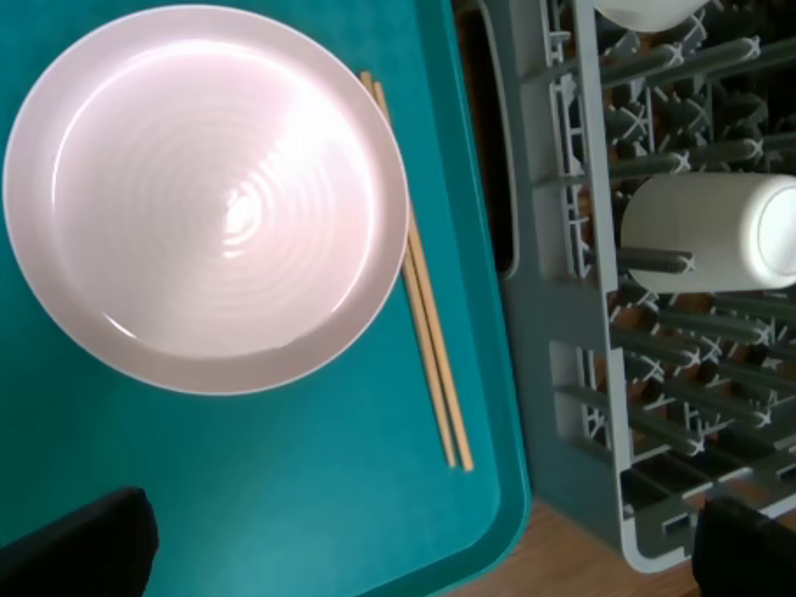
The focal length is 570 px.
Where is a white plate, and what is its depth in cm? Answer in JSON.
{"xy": [205, 184], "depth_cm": 28.7}
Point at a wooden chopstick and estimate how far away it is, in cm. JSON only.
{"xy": [422, 303], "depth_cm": 34.0}
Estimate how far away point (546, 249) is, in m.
0.308
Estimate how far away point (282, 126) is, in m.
0.295
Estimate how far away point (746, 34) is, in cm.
36.8
